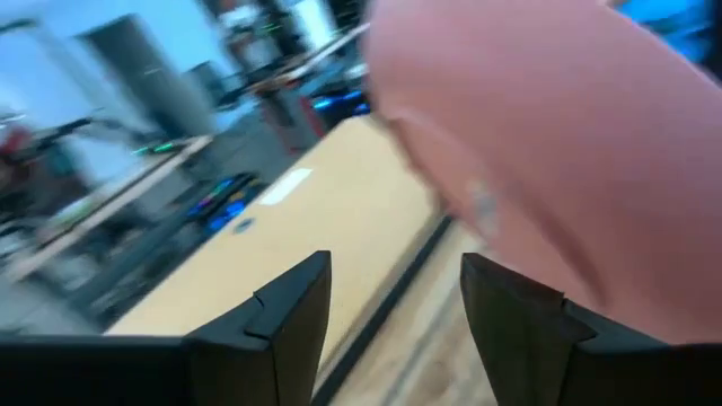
The picture puts point (551, 367) at a depth of 6.4 centimeters.
Seen from the camera, point (50, 21) lies at a depth of 372.5 centimeters.
Compared with point (202, 264), point (219, 80) is farther from the lens by 384.1 centimeters.
Point (394, 185) lies at roughly 92.4 centimeters from the camera.
Point (474, 301) has a depth from the camera of 9.5 centimeters.
The estimated depth of point (359, 176) from the camera is 105.3 centimeters.
As the crow flies, point (202, 264) to point (359, 176) is 52.2 centimeters.
